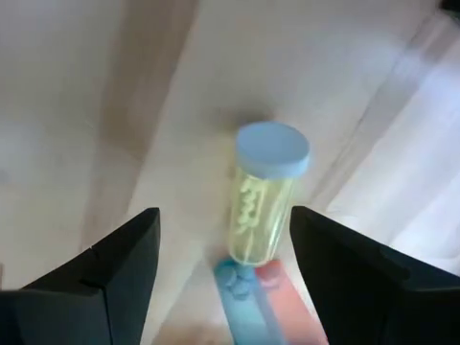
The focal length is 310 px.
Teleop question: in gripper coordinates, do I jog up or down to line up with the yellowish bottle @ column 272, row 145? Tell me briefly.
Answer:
It's up.
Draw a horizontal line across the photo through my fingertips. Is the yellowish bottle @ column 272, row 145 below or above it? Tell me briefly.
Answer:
The yellowish bottle @ column 272, row 145 appears above the fingertips in the photo.
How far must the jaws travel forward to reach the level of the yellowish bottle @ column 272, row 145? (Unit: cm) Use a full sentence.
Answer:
The axial distance from the jaws to the yellowish bottle @ column 272, row 145 is 0.8 centimeters.
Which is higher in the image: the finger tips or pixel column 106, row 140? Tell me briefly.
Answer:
In the image, pixel column 106, row 140 appears higher than the finger tips.
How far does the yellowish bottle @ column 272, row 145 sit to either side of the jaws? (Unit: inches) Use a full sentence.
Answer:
The left/right displacement of the yellowish bottle @ column 272, row 145 relative to the tool tip is 0.5 inches right.
